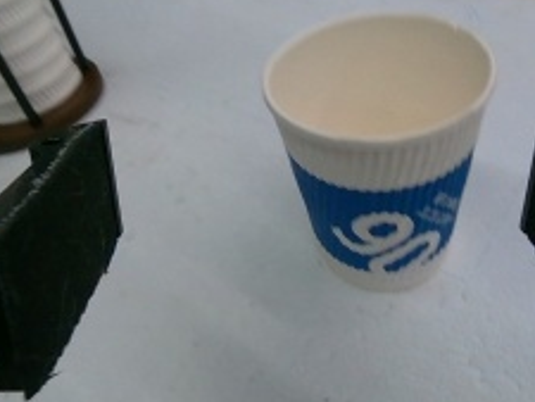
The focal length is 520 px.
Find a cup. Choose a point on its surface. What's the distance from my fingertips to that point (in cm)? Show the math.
Where the fingertips would meet: at (321, 205), depth ≈ 11.2 cm
Cup: at (379, 82), depth ≈ 20.6 cm
Ahead = object depth − fingertip depth = 20.6 − 11.2 = 9.4 cm
Right of the fingertips ≈ 3.0 cm
Down from the fingertips ≈ -4.3 cm
Distance = √(ahead² + right² + down²) = √(9.4² + 3.0² + (-4.3)²) = 10.8 cm
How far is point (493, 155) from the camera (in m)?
0.263
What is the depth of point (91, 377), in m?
0.208
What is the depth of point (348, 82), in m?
0.205
